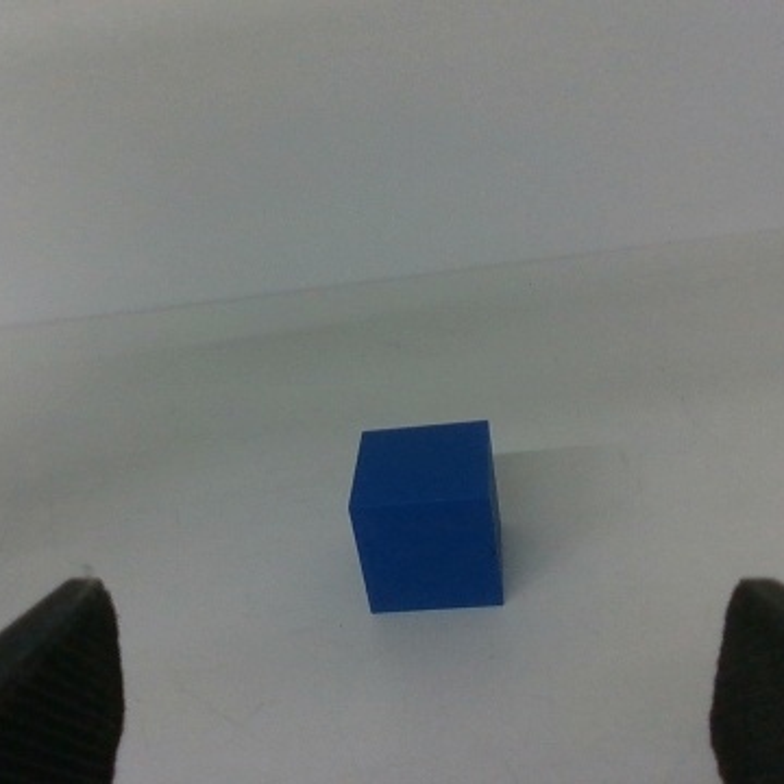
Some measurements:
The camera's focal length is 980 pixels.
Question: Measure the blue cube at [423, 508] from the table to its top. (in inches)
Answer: 2 in.

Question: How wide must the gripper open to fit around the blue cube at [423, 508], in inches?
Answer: 2 in.

